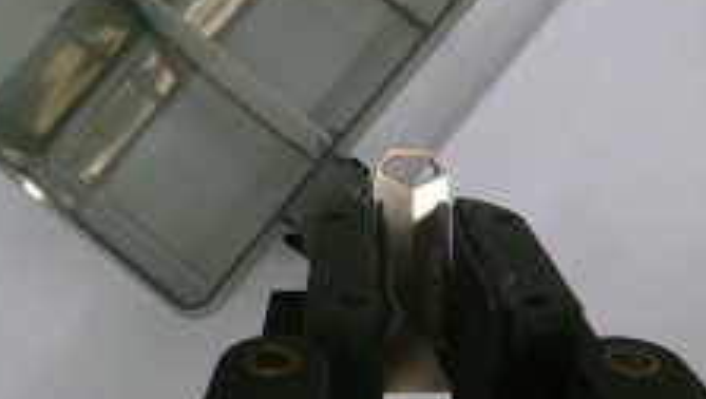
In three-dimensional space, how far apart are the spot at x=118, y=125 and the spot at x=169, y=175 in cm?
2.0 centimetres
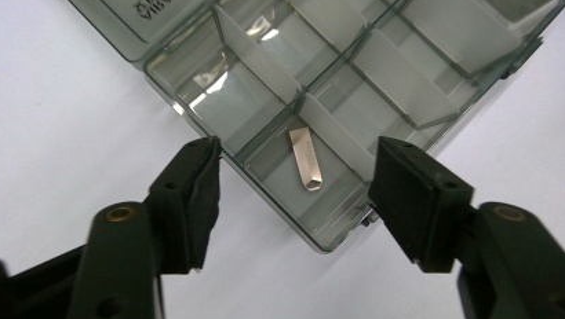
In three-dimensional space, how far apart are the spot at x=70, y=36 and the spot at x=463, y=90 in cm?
25.3 centimetres
